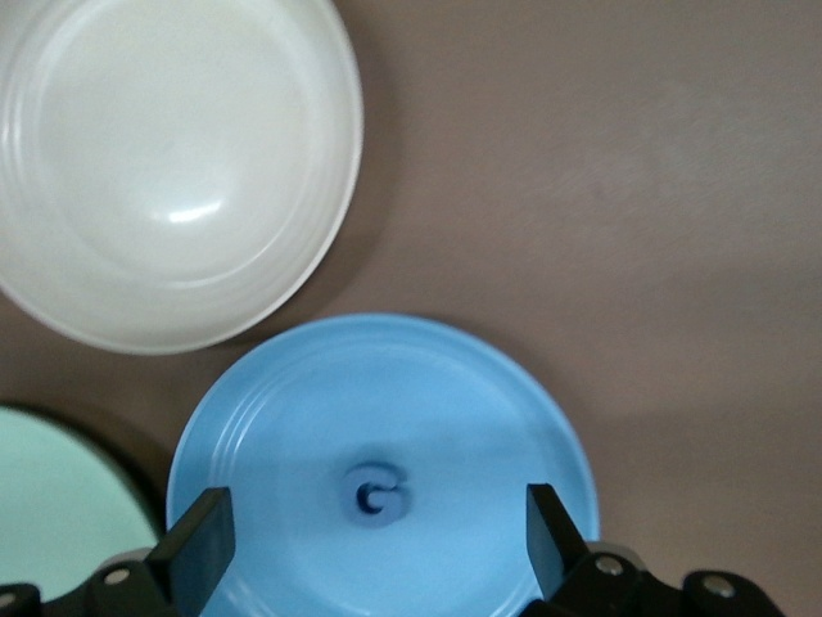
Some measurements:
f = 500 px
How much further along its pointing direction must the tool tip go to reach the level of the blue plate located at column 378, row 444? approximately 72 millimetres
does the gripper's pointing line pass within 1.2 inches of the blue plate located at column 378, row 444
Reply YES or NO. YES
